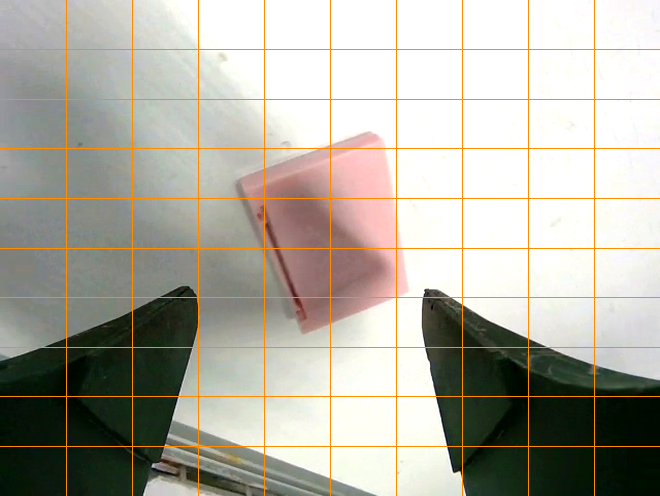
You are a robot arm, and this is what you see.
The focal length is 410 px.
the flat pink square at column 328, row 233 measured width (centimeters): 5.2
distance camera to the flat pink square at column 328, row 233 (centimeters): 15.4
